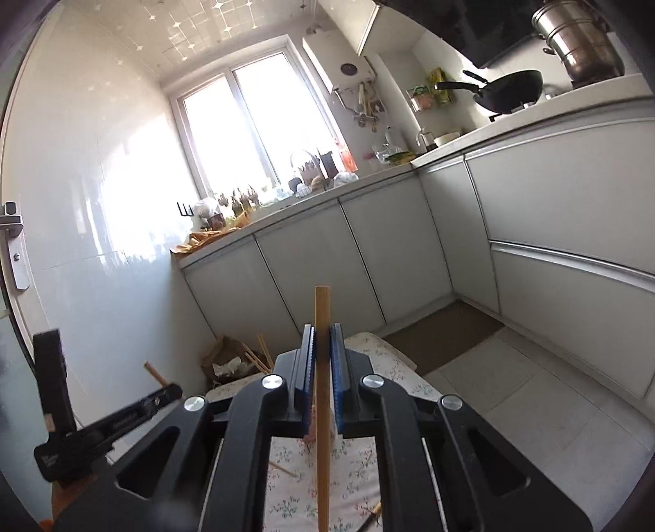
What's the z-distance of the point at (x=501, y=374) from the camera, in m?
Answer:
0.66 m
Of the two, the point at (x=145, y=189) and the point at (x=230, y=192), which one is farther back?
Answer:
The point at (x=230, y=192)
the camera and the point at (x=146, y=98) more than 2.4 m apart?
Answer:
No
